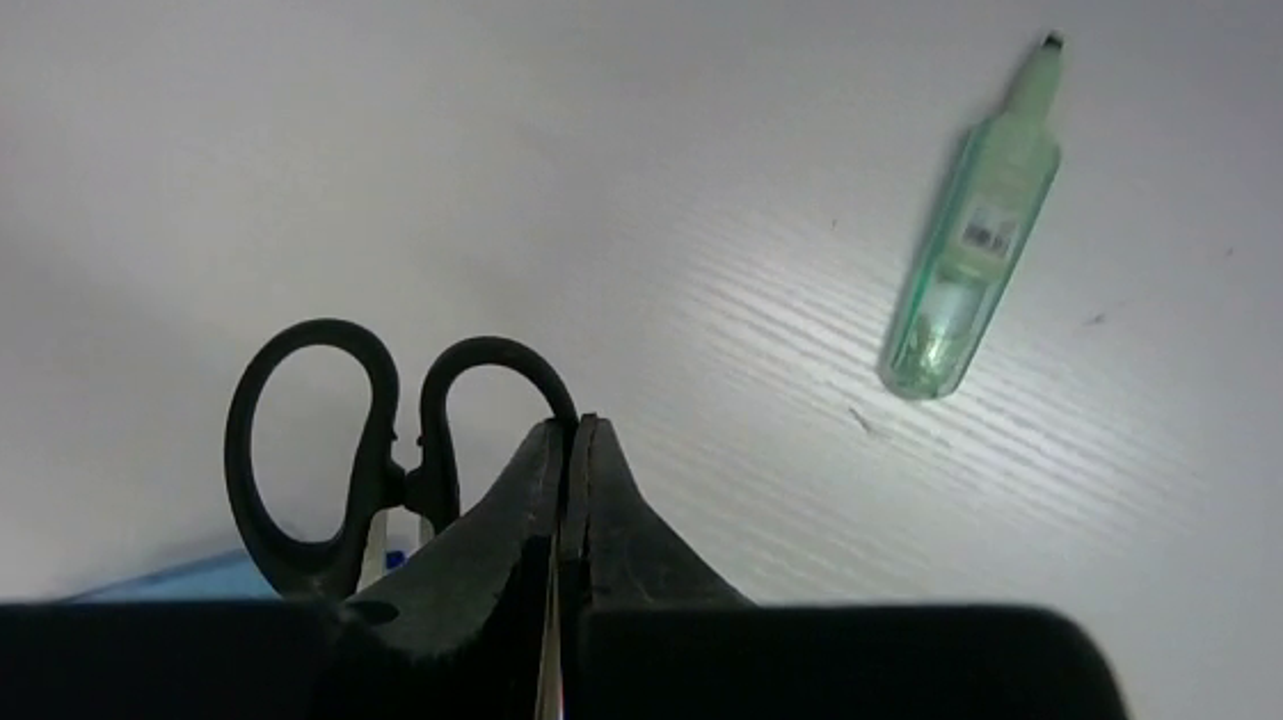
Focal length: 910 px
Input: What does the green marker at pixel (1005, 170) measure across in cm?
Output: 2.5cm
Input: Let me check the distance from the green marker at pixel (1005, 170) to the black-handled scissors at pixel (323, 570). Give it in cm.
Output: 21.7cm
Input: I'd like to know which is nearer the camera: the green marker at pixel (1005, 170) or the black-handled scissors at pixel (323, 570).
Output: the black-handled scissors
